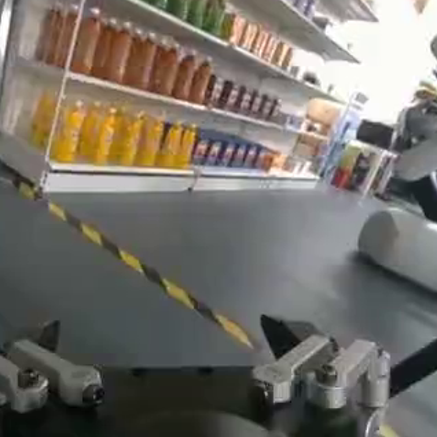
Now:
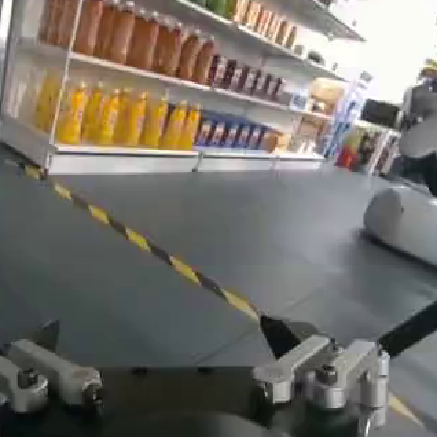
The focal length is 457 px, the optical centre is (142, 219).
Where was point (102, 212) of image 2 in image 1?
[95, 232]
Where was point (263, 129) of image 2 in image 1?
[258, 149]
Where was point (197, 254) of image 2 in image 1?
[190, 277]
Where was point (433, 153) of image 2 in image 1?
[427, 176]
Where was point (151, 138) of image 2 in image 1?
[147, 156]
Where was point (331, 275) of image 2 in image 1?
[325, 297]
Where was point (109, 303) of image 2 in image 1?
[99, 327]
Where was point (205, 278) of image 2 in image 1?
[198, 301]
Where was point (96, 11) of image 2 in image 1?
[94, 31]
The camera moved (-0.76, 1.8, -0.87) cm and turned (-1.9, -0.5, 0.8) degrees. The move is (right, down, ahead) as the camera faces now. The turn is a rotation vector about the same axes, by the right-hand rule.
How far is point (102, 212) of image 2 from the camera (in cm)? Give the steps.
In image 1: (95, 232)
Lens distortion: small
Corrected for the turn = (95, 232) rotated by (1.9, 0.5, -0.8) degrees = (99, 217)
Disparity in y = 217 - 212 = 5 px, too small to triangulate
Depth ≈ 147.8 cm
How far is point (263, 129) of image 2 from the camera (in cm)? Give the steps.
In image 1: (258, 149)
Lens distortion: small
Corrected for the turn = (258, 149) rotated by (1.9, 0.5, -0.8) degrees = (262, 132)
Disparity in y = 132 - 129 = 3 px, too small to triangulate
Depth ≈ 297.8 cm
